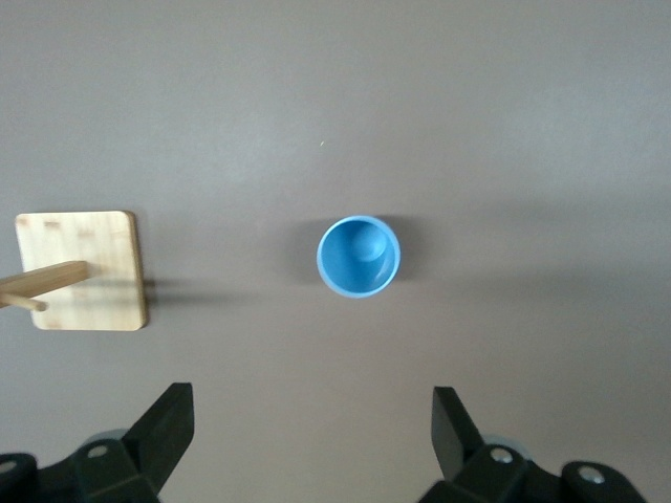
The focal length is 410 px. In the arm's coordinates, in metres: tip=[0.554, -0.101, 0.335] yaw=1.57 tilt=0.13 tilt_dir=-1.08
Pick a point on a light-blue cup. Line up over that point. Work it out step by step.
Light-blue cup: pixel (360, 248)
Where the gripper would land: (359, 271)
Gap right in the picture ~ -0.001 m
Gap up in the picture ~ 0.021 m
Picture right, in the arm's axes = (cos(yaw), sin(yaw)) = (cos(1.57), sin(1.57)) = (0.001, 1.000)
Picture up, in the arm's axes = (-sin(yaw), cos(yaw)) = (-1.000, 0.001)
Move = gap right * picture right + gap up * picture up = -0.001 * (0.001, 1.000) + 0.021 * (-1.000, 0.001) = (-0.021, -0.001) m
Goal = tip + move = (0.554, -0.101) + (-0.021, -0.001) = (0.533, -0.102) m
Distance to move = sqrt((-0.021)**2 + (-0.001)**2) = 0.021 m
Lined up to begin with (within 0.02 m)? 0.021 >= 0.02, so no
